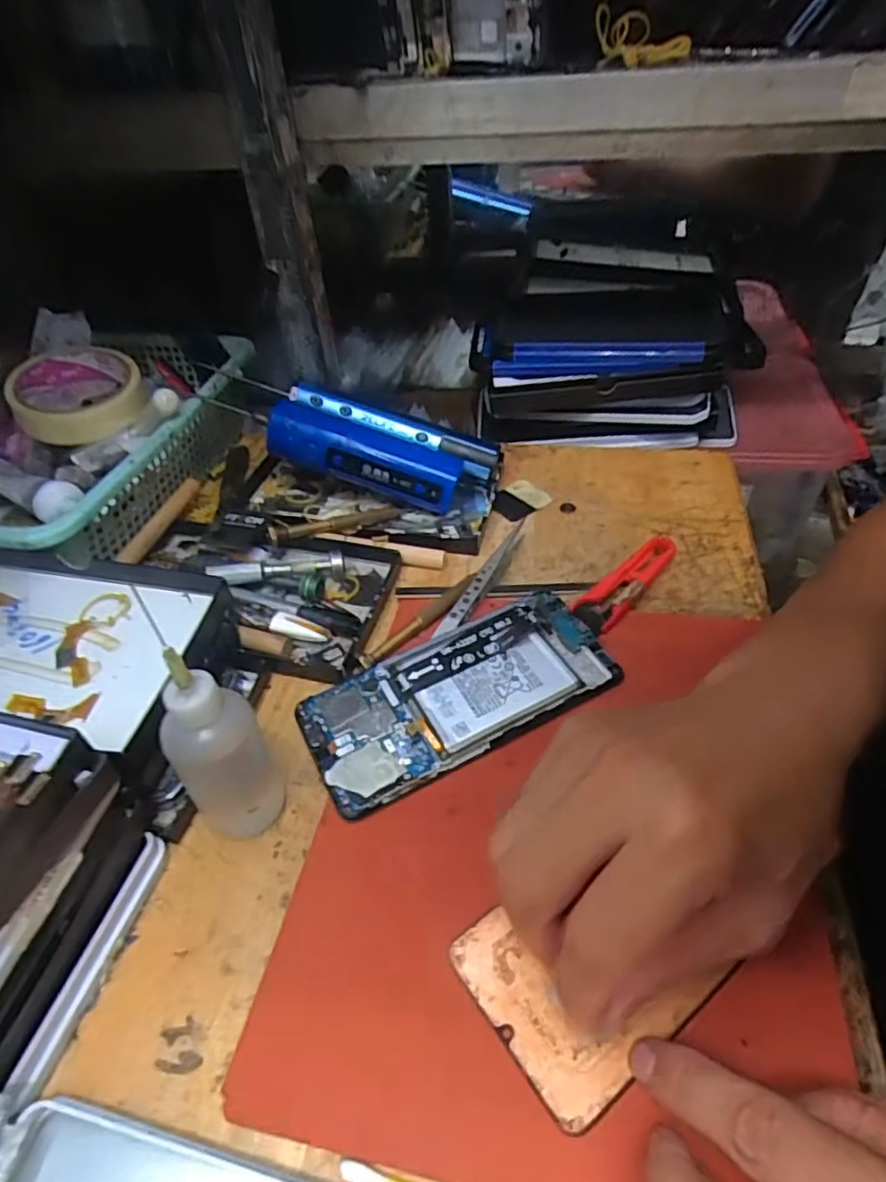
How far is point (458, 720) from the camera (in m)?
0.314
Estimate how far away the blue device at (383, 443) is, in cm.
45.0
